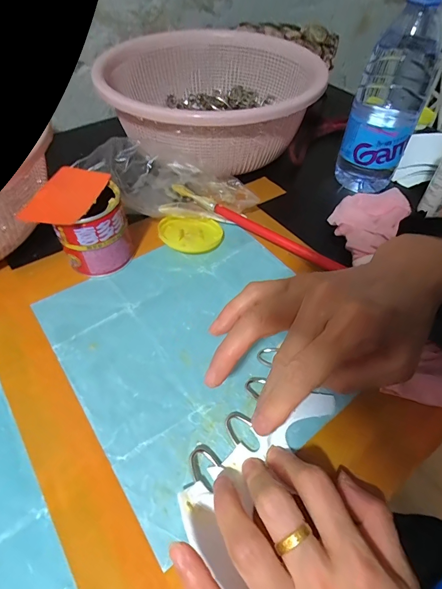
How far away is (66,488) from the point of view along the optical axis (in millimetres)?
224

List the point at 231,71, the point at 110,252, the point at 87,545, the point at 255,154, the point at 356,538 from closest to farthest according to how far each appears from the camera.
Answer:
the point at 356,538, the point at 87,545, the point at 110,252, the point at 255,154, the point at 231,71

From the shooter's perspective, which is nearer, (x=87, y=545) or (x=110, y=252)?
(x=87, y=545)

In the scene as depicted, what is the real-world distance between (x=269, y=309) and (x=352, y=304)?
4.7 cm

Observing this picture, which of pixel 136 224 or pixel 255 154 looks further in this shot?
pixel 255 154

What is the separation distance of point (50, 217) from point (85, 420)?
16.2 cm

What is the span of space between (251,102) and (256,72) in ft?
0.151

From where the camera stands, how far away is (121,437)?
245 millimetres

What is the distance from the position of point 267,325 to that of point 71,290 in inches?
8.28

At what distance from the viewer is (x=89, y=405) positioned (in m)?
0.260

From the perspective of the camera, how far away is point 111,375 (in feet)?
0.904

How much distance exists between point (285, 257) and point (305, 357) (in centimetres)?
18.8

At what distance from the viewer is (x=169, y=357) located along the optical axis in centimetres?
28.7

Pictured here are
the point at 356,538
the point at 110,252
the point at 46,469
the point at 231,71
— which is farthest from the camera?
the point at 231,71

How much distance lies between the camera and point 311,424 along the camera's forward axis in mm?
250

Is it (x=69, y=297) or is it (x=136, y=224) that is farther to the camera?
(x=136, y=224)

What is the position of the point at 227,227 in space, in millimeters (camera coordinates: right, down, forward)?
(7, -74, 382)

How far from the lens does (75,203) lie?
0.978 ft

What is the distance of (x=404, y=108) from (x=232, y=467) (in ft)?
1.358

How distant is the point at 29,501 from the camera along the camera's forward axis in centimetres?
21.9

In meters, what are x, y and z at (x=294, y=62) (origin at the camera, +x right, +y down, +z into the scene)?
(0.104, -0.328, 0.490)

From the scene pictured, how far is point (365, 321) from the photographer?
185 mm

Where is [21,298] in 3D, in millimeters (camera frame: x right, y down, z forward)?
(-186, 3, 323)
